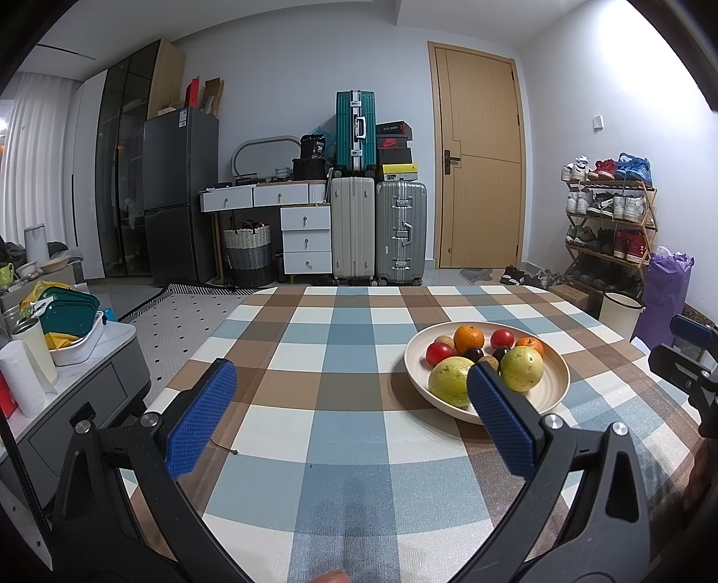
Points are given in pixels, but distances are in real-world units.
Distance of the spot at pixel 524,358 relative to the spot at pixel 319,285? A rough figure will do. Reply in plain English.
The 3D distance between the spot at pixel 319,285 and the spot at pixel 524,358 comes to 228 cm.

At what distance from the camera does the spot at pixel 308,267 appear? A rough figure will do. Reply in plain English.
The estimated depth of the spot at pixel 308,267 from the camera is 244 cm.

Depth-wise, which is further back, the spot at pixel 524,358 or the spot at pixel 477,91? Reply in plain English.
Between the spot at pixel 524,358 and the spot at pixel 477,91, the more distant from the lens is the spot at pixel 477,91.

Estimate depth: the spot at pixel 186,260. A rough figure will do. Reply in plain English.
The scene depth at the spot at pixel 186,260 is 249 cm.

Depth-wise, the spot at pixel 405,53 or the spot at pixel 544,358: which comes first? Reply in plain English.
Of the two, the spot at pixel 405,53 and the spot at pixel 544,358, the one nearest the camera is the spot at pixel 544,358.

